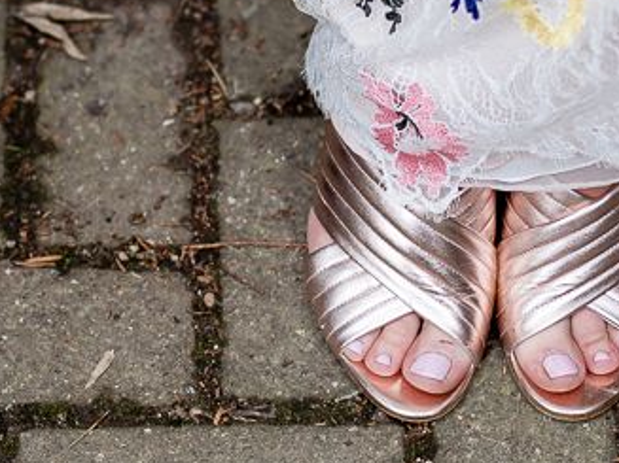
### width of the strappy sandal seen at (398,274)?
Somewhere near 9.8 centimeters.

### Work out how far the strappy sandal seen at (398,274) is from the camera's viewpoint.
116.1 centimeters or so.

